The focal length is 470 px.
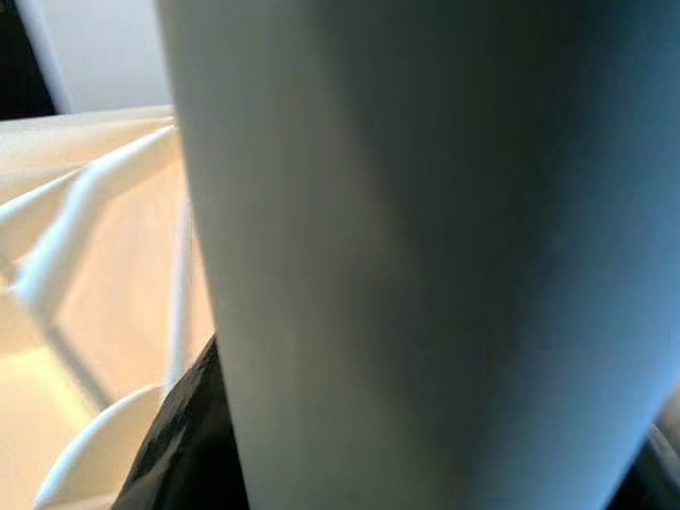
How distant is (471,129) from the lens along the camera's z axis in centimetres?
4.3

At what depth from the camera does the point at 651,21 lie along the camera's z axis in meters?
0.040

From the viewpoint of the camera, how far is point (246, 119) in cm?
4.2

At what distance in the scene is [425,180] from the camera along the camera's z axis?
0.045m

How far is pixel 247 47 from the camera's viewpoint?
0.039m

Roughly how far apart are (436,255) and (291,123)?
1.9 centimetres

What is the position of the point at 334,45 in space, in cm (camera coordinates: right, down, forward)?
(-0.1, -1.9, 4.1)

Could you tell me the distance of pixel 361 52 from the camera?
42mm

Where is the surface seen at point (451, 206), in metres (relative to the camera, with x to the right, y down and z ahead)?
(0.011, -0.005, 0.046)

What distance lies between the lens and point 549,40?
0.040 metres

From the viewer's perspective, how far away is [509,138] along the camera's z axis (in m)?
0.043

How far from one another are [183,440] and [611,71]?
63 millimetres

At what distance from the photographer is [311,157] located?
0.149 feet

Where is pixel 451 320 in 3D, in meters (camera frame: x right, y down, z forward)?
(0.012, 0.007, 0.050)

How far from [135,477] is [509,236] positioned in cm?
5.5
